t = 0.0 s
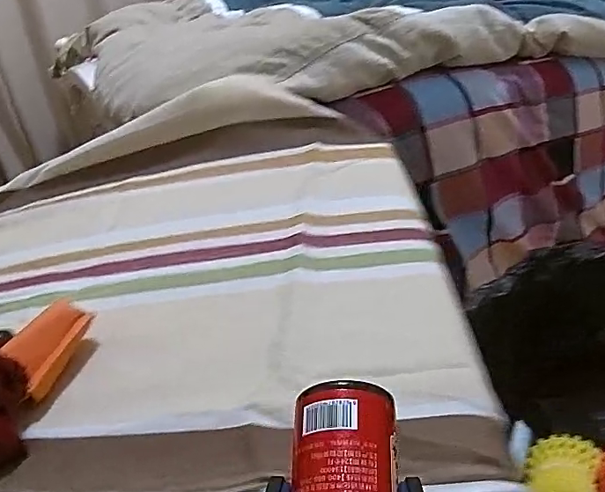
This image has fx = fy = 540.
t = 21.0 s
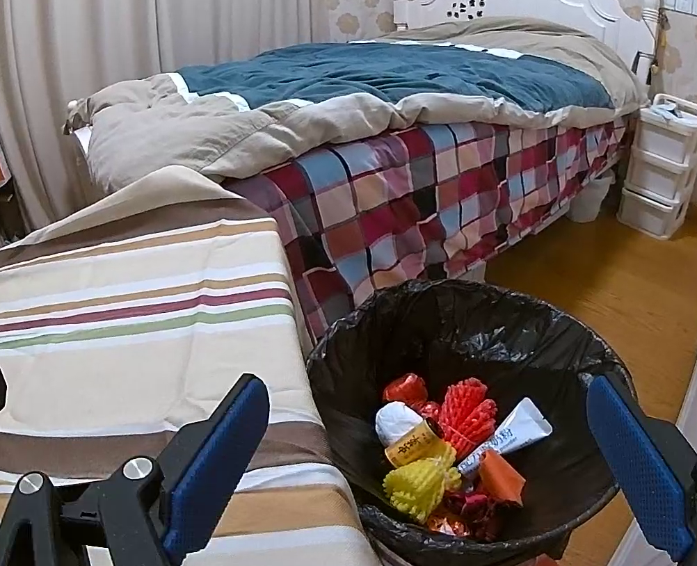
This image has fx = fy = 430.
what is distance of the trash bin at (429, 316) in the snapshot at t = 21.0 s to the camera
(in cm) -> The trash bin at (429, 316) in the snapshot at t = 21.0 s is at a depth of 41.3cm.
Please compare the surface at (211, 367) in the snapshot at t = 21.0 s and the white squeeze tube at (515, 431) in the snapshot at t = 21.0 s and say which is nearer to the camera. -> Between the surface at (211, 367) in the snapshot at t = 21.0 s and the white squeeze tube at (515, 431) in the snapshot at t = 21.0 s, the one more in the foreground is the surface at (211, 367) in the snapshot at t = 21.0 s.
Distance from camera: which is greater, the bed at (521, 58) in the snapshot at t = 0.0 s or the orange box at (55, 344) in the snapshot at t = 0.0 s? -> Given the bed at (521, 58) in the snapshot at t = 0.0 s and the orange box at (55, 344) in the snapshot at t = 0.0 s, the farther one from the lens is the bed.
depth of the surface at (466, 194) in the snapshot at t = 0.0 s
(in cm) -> The depth of the surface at (466, 194) in the snapshot at t = 0.0 s is 60.2cm.
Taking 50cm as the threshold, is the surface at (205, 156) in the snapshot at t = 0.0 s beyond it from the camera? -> no
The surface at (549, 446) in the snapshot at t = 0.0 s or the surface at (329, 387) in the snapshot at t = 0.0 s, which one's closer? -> Depth-wise, of the surface at (329, 387) in the snapshot at t = 0.0 s and the surface at (549, 446) in the snapshot at t = 0.0 s, the nearer is the surface at (329, 387) in the snapshot at t = 0.0 s.
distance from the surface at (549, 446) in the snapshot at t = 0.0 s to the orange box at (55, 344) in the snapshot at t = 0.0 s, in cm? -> A string stretched from the surface at (549, 446) in the snapshot at t = 0.0 s to the orange box at (55, 344) in the snapshot at t = 0.0 s would measure 28.9cm.
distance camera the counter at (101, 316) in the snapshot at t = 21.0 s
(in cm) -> In camera coordinates, the counter at (101, 316) in the snapshot at t = 21.0 s has a depth of 30.2cm.
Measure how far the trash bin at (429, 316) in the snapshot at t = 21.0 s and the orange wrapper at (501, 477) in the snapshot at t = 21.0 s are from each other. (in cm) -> The estimated distance from the orange wrapper at (501, 477) in the snapshot at t = 21.0 s to the trash bin at (429, 316) in the snapshot at t = 21.0 s is 16.9cm.
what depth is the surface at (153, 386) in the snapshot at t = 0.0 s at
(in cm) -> Along the camera's viewing axis, the surface at (153, 386) in the snapshot at t = 0.0 s is 20.5cm out.
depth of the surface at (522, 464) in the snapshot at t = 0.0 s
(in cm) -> The distance between the camera and the surface at (522, 464) in the snapshot at t = 0.0 s comes out to 29.9cm.
